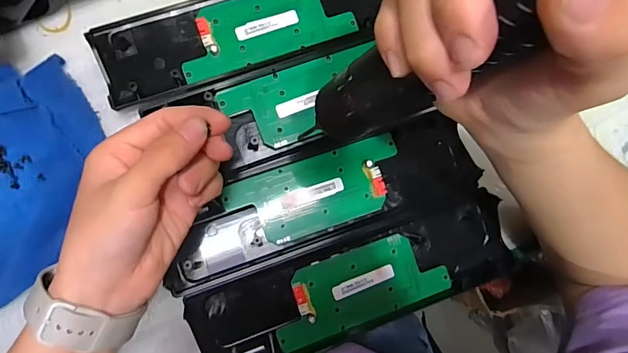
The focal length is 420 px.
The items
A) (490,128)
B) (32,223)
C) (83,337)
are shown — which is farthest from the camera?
(32,223)

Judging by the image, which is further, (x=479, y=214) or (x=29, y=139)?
(x=479, y=214)

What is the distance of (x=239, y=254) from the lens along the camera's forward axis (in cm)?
30.6

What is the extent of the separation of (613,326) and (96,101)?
386mm

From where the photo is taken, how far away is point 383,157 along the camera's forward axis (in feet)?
1.07

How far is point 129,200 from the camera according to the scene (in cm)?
21.5

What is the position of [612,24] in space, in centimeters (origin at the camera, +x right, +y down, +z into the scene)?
(7.3, -3.7, 10.4)

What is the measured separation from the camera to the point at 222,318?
0.983ft

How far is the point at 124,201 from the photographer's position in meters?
0.21

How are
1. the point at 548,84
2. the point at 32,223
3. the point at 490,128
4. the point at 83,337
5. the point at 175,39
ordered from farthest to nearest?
the point at 175,39, the point at 32,223, the point at 83,337, the point at 490,128, the point at 548,84

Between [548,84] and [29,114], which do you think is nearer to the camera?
[548,84]

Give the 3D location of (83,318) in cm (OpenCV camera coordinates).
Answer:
(-12.2, 7.6, 21.6)

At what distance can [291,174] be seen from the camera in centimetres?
31.3

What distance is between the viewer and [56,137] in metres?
0.30

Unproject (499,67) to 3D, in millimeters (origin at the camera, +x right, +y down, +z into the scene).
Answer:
(71, -42, 162)

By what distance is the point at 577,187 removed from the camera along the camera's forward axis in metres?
0.22

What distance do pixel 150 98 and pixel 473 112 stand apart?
223 mm

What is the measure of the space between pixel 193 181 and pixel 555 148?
18.9cm

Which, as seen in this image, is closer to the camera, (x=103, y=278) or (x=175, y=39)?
(x=103, y=278)

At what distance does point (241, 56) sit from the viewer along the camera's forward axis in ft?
1.05

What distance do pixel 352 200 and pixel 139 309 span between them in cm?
16.3

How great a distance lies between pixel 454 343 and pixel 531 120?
113.3 centimetres

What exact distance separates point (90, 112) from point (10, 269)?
0.400ft
